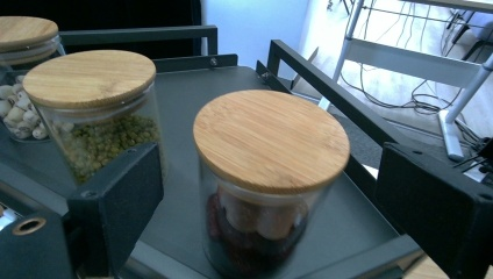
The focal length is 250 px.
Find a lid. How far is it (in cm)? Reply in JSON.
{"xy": [272, 142], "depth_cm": 10.2}
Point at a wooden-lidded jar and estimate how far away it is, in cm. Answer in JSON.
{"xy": [90, 88], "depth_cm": 12.9}
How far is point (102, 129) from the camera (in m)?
0.13
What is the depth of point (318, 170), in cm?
9.2
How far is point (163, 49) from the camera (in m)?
1.52
